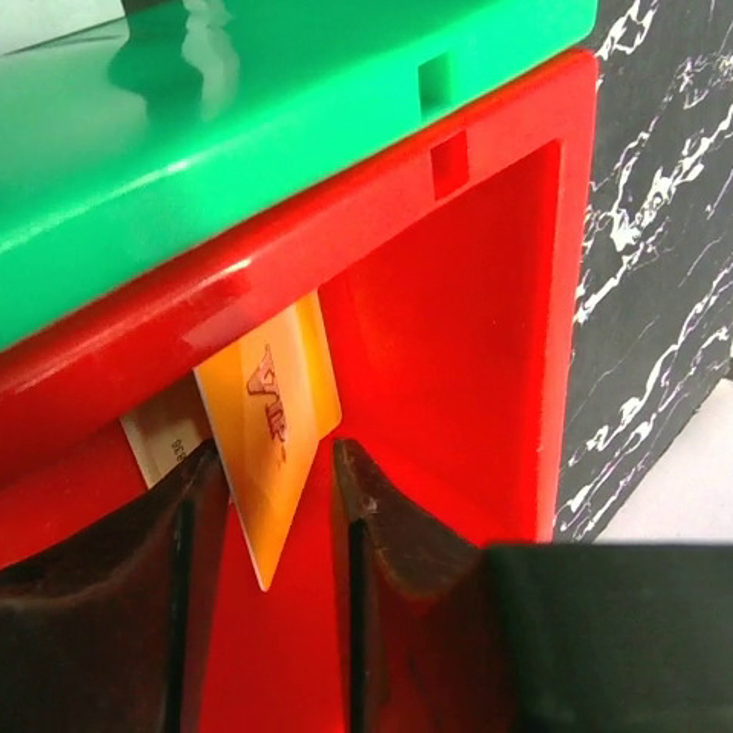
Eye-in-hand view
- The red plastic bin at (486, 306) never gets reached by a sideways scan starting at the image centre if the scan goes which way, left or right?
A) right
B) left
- B
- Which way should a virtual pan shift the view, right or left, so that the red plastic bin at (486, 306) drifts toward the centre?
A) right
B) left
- A
